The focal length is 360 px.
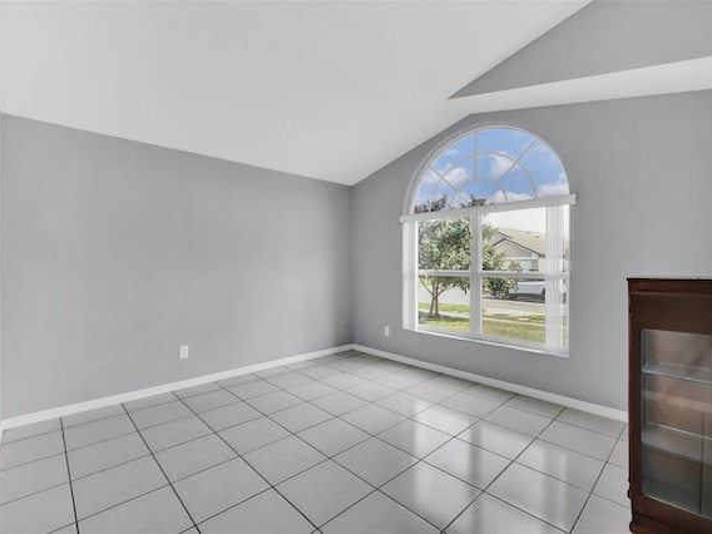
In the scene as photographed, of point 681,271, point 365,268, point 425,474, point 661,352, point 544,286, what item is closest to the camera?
point 661,352

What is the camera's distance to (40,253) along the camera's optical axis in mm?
2731

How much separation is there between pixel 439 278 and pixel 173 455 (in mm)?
3141

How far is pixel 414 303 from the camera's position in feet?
14.7

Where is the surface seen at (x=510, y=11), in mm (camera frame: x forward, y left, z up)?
(2398, -1030, 1700)

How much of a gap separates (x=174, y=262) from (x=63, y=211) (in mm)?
947

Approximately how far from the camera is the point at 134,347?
10.5 feet

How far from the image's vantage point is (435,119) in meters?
3.73

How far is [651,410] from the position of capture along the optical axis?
176cm

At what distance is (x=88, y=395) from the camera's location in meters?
2.95

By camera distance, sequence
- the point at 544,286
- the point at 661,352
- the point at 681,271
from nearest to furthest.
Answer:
1. the point at 661,352
2. the point at 681,271
3. the point at 544,286

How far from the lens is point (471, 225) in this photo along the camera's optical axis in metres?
3.86

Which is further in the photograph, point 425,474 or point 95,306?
point 95,306

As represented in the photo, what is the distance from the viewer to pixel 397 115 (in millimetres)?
3551

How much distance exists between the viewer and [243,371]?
395cm

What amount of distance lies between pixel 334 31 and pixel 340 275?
3066mm

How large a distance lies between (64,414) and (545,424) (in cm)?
382

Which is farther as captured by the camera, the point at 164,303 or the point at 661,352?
the point at 164,303

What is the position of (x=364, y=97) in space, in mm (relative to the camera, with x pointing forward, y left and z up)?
(3158, -71, 1504)

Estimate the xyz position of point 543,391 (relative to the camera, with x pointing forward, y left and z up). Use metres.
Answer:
(3.28, -1.70, -1.13)

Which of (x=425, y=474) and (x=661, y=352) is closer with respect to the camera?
(x=661, y=352)

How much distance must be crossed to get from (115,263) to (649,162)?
14.5 feet

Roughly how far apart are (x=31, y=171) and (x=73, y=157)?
0.30 meters
